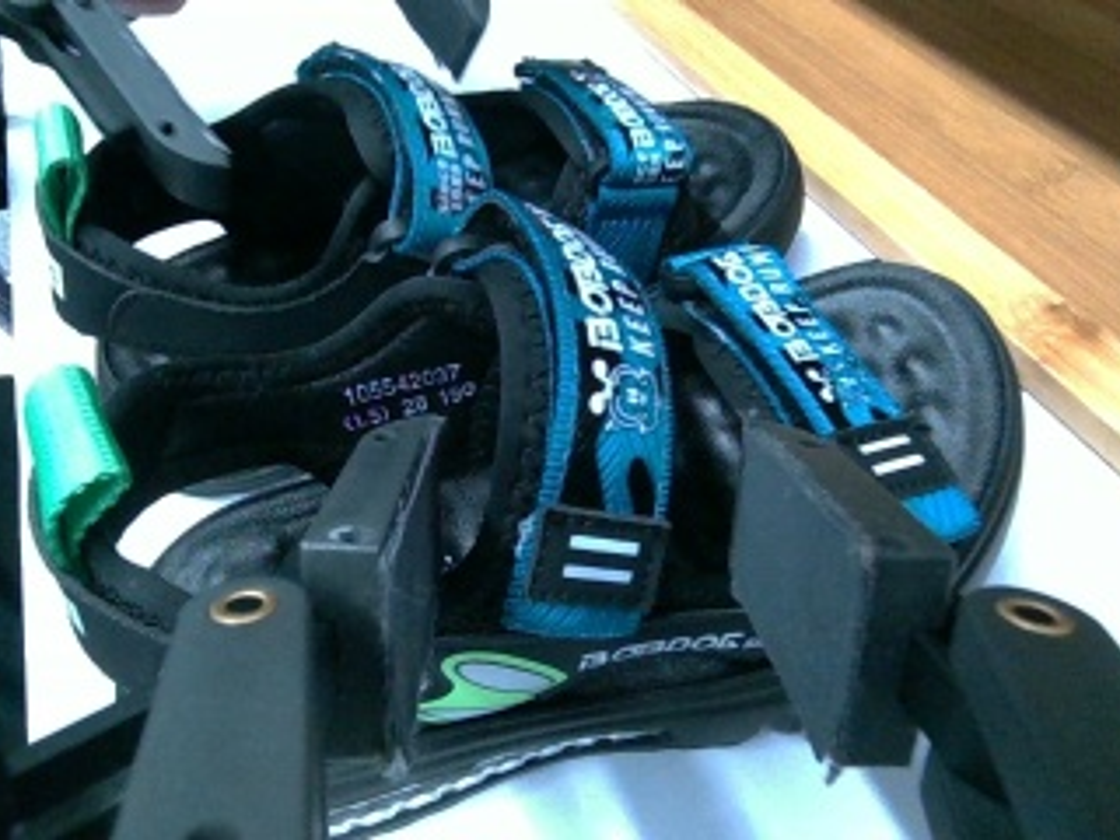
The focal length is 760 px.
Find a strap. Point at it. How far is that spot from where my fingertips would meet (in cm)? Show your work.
Where the fingertips would meet: pixel (573, 464), depth ~ 11.2 cm
Strap: pixel (614, 131), depth ~ 16.1 cm
Ahead = object depth - fingertip depth = 16.1 - 11.2 = 4.9 cm
Right of the fingertips ~ 1.3 cm
Down from the fingertips ~ -6.8 cm
Total distance = sqrt(ahead**2 + right**2 + down**2) = sqrt(4.9**2 + 1.3**2 + (-6.8)**2) = 8.5 cm
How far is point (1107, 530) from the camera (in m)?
0.16
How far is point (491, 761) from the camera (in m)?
0.14
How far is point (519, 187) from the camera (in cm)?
18.7
